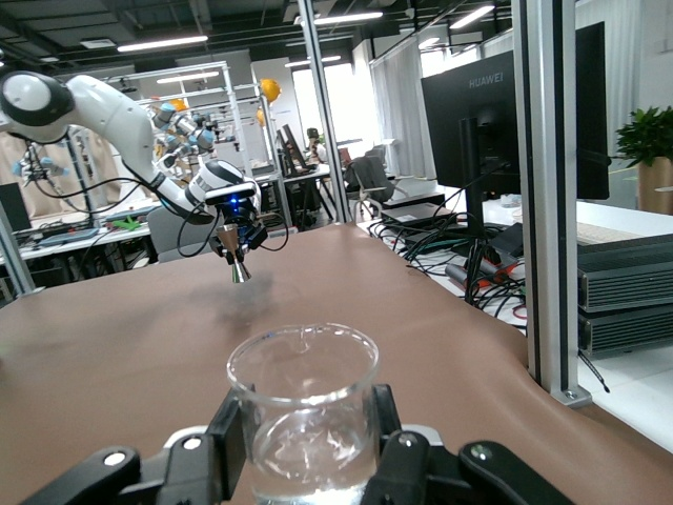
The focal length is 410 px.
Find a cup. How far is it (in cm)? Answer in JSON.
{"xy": [300, 379], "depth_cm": 16.4}
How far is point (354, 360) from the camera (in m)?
0.155
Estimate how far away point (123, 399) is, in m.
0.637
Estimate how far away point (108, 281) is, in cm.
137.2
